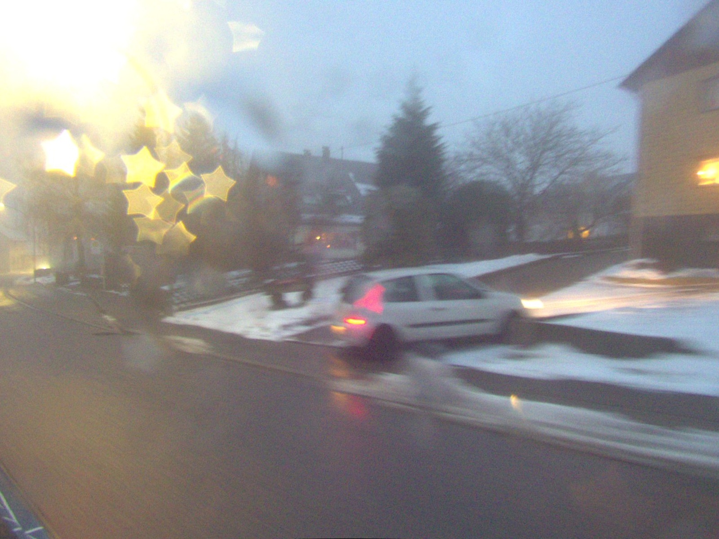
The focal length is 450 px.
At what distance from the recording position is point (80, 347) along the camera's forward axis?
929 cm

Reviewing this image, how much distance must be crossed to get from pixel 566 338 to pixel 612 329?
0.60 metres

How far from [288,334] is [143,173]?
2685cm

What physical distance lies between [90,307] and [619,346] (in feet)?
67.1

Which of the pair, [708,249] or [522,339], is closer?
[522,339]

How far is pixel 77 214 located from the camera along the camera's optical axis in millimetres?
36274

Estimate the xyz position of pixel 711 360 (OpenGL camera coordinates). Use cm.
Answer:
(417, -104, -537)

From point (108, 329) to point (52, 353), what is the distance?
373cm

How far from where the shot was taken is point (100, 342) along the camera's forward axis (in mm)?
9941

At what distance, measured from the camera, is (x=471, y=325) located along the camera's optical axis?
764 centimetres

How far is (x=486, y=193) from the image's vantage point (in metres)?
20.9

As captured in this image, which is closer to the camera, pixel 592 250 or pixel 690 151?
pixel 690 151

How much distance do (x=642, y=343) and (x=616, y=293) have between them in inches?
289

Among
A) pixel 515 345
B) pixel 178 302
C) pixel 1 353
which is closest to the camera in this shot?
pixel 515 345

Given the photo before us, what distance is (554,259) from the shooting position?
70.2ft

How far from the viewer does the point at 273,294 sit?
12.5 m

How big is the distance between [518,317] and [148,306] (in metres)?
14.3

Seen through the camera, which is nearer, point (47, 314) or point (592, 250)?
point (47, 314)

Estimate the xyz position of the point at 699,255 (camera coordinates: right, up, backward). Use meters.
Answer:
(13.00, 0.52, -17.35)

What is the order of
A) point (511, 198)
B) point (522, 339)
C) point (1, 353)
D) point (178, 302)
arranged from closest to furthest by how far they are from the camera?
point (522, 339)
point (1, 353)
point (178, 302)
point (511, 198)

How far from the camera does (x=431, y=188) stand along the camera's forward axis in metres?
19.2

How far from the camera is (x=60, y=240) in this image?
41.1 metres

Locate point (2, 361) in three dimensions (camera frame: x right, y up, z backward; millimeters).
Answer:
(-6254, -1569, -7772)
